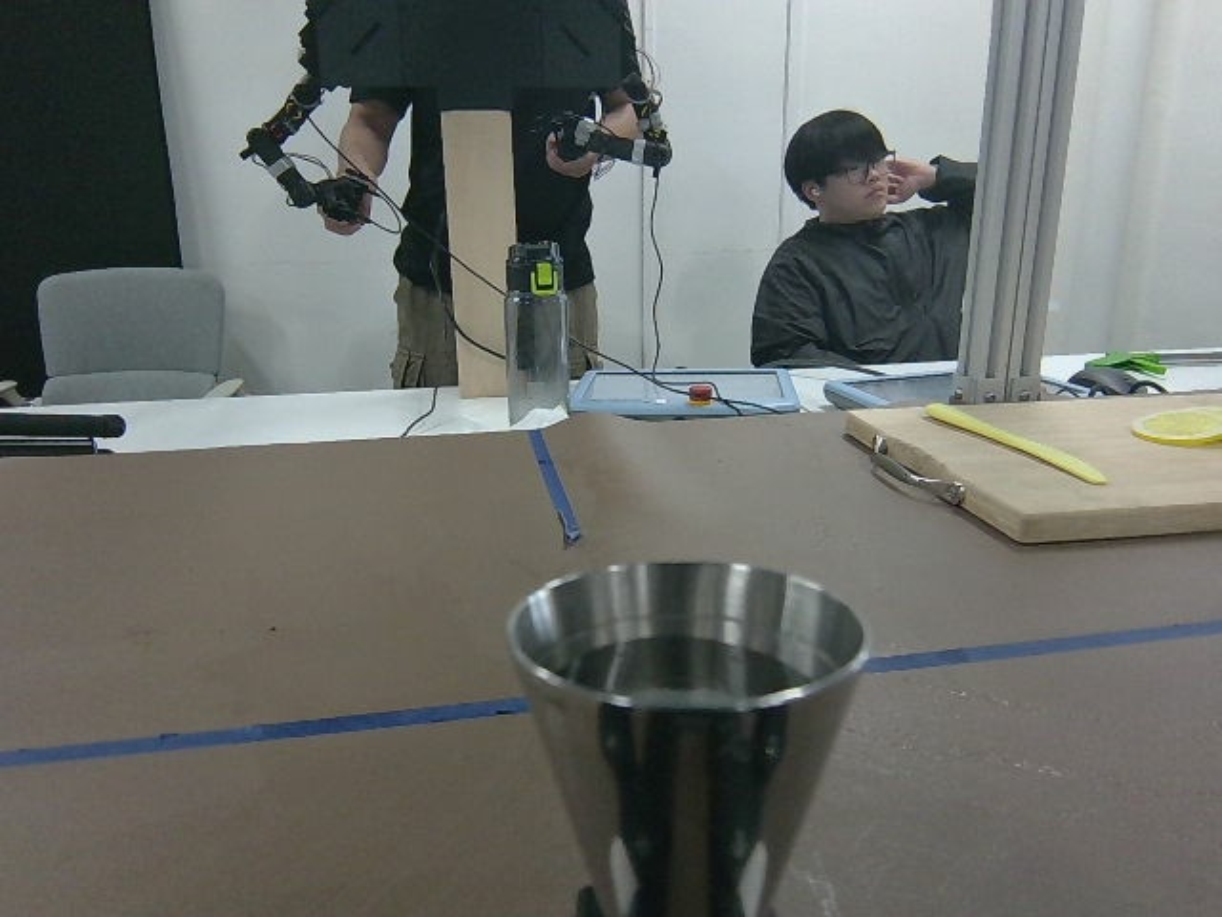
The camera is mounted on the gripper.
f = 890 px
| the bottle at 537,304 width, estimated | 6.4 centimetres. |
| the bottle at 537,304 measured length | 17.3 centimetres. |
| closer one (the bottle at 537,304, the wooden board at 1165,488) | The wooden board. |
